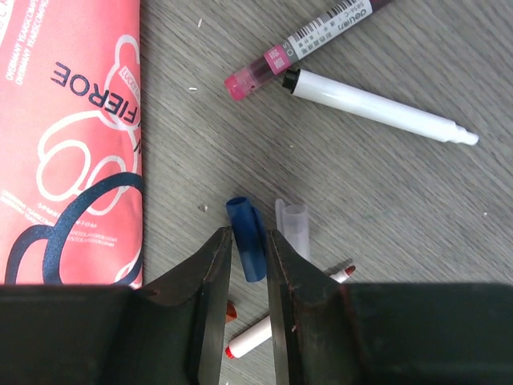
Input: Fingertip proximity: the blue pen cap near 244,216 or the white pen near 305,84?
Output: the blue pen cap
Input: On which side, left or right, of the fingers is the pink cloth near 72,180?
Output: left
